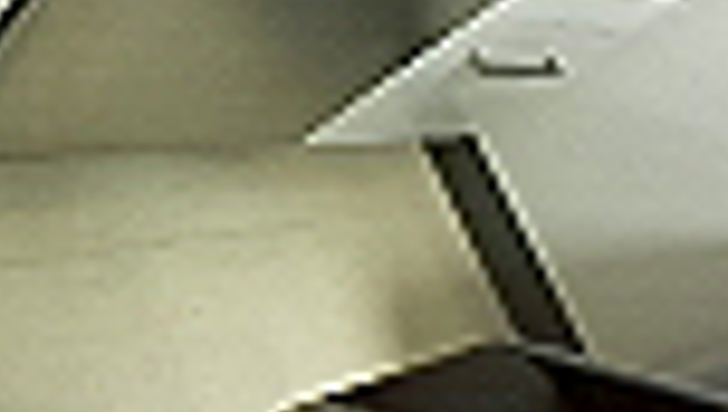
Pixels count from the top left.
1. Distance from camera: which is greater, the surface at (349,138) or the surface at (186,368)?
the surface at (349,138)
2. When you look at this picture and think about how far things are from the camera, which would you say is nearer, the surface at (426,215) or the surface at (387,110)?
The surface at (387,110) is the nearer one.
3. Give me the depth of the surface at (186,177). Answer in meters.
I'd say 1.30 meters.
